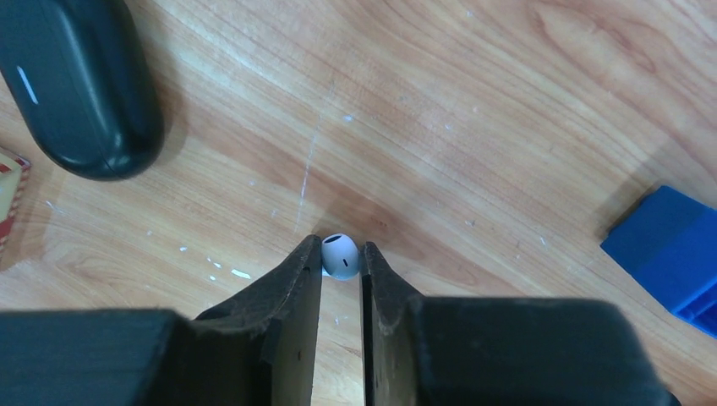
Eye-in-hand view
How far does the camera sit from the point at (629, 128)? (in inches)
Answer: 5.0 in
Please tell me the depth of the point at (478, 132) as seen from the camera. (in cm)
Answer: 13.0 cm
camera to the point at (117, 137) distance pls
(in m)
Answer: 0.111 m
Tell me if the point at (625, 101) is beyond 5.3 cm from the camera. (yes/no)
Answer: Yes
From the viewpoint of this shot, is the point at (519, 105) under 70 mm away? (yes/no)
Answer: No
